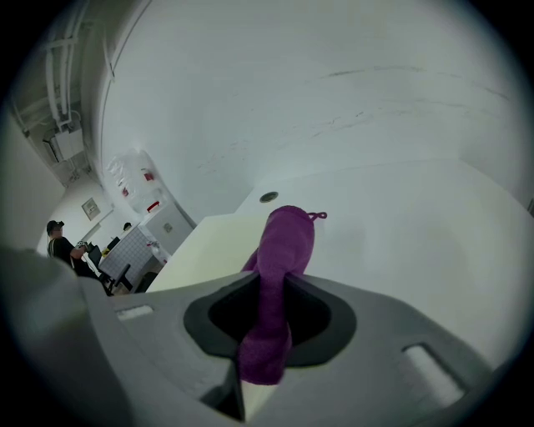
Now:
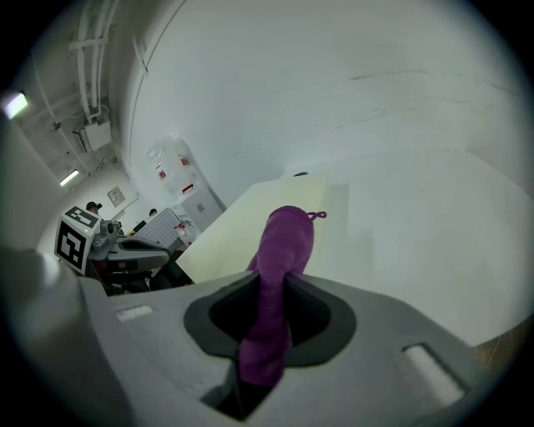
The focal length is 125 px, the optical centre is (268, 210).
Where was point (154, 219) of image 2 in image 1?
[126, 237]
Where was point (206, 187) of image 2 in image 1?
[173, 203]
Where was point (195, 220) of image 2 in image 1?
[162, 242]
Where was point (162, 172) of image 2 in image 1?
[124, 189]
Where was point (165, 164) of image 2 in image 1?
[127, 181]
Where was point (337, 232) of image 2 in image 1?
hidden
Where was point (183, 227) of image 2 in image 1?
[155, 246]
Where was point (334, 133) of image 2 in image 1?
[310, 143]
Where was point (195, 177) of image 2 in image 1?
[161, 192]
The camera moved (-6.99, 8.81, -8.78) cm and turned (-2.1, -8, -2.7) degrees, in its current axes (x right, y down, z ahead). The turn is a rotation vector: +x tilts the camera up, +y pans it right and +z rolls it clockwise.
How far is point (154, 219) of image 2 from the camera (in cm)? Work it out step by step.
Same point in image 1: (126, 237)
Lens distortion: too large to triangulate
Estimated depth: about 181.5 cm
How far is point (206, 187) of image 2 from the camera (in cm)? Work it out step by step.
Same point in image 1: (173, 203)
Lens distortion: too large to triangulate
Estimated depth: about 104.0 cm
